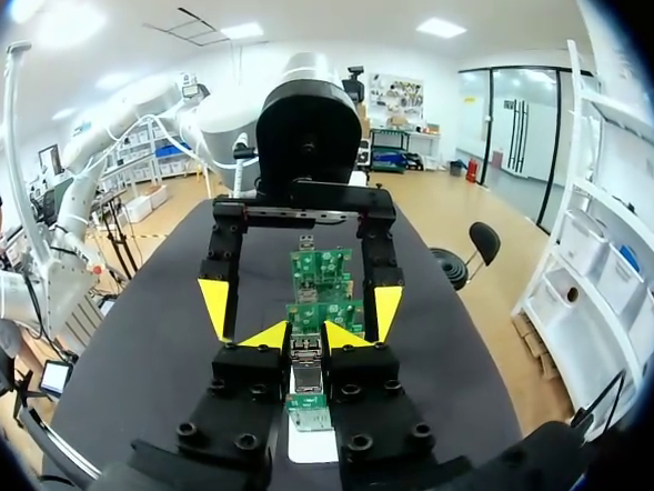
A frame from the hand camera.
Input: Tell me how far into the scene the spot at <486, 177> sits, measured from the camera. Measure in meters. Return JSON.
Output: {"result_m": 3.56}
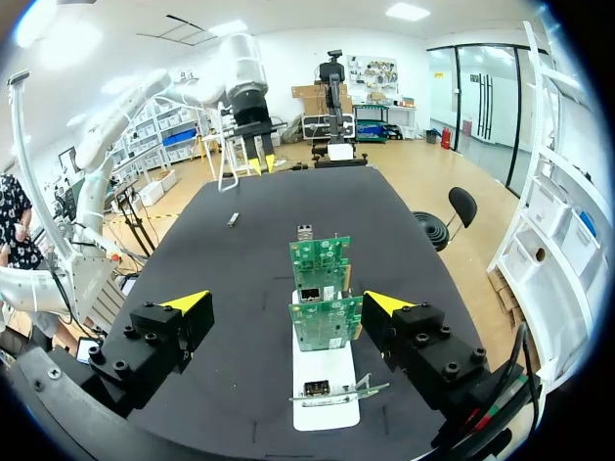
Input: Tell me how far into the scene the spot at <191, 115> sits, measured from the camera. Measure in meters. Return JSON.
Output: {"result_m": 2.87}
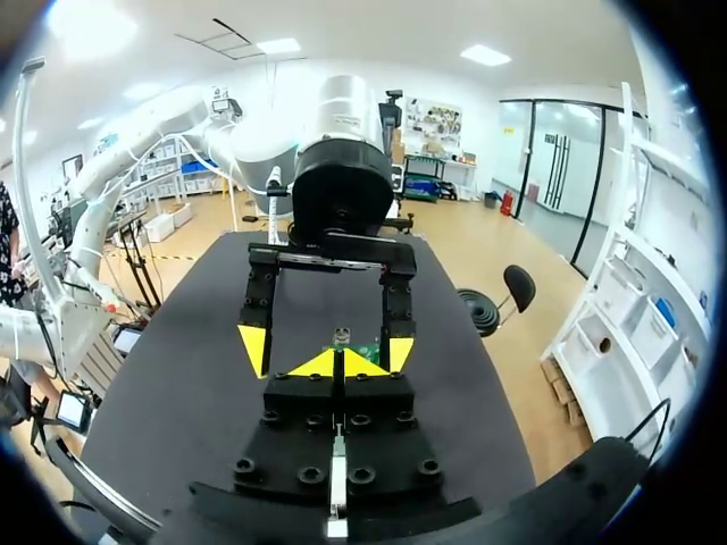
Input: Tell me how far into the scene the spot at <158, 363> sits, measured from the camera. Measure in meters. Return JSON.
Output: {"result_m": 0.30}
